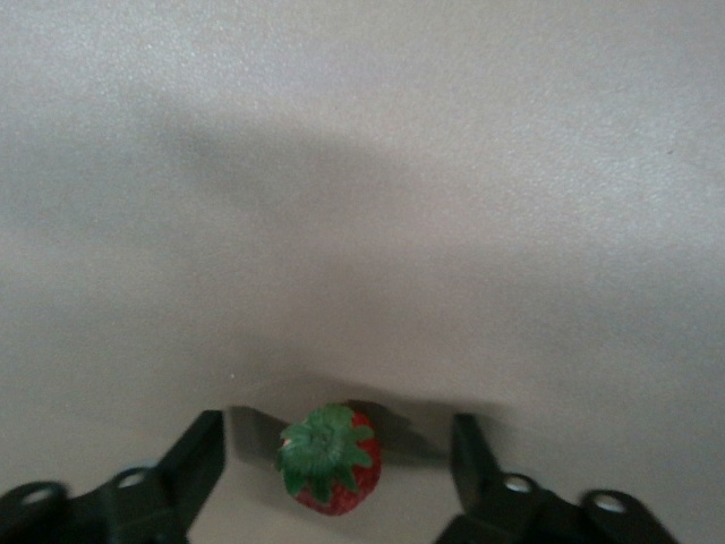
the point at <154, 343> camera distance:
14.9 centimeters
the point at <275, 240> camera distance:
13.8 centimeters
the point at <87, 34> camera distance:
12.8 centimeters
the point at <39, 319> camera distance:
15.1 centimeters
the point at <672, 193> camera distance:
12.5 centimeters
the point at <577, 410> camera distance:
14.3 centimeters
